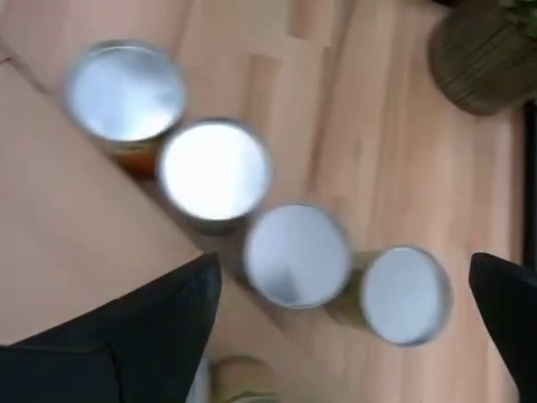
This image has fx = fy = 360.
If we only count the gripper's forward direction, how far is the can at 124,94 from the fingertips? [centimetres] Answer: 14.6 centimetres
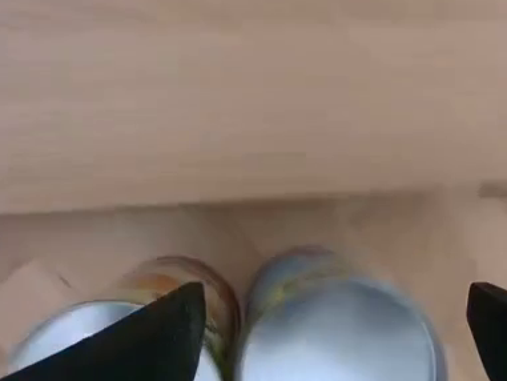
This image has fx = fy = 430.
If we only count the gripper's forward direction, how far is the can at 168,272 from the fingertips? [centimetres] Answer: 7.2 centimetres
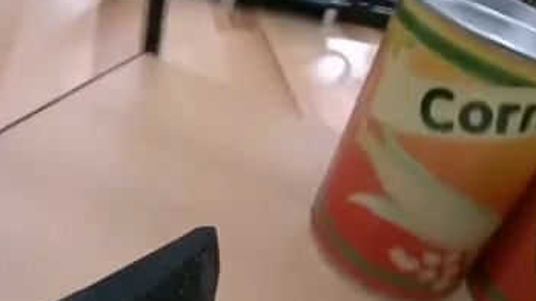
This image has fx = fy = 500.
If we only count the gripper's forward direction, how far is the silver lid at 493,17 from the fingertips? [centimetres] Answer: 7.9 centimetres
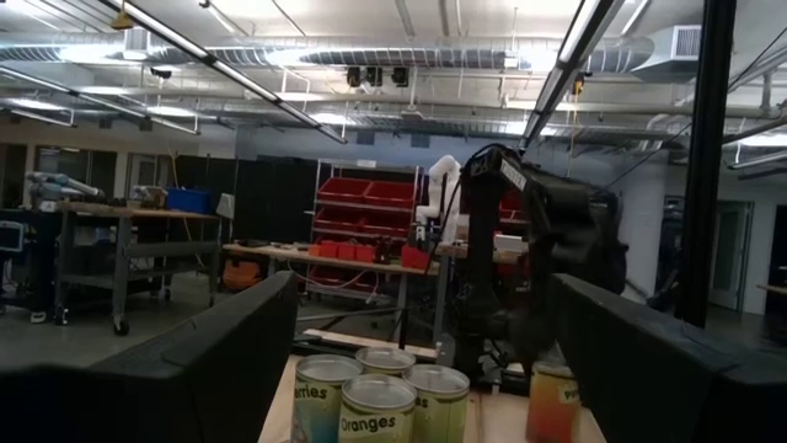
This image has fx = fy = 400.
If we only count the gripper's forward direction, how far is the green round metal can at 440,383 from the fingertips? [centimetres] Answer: 21.2 centimetres
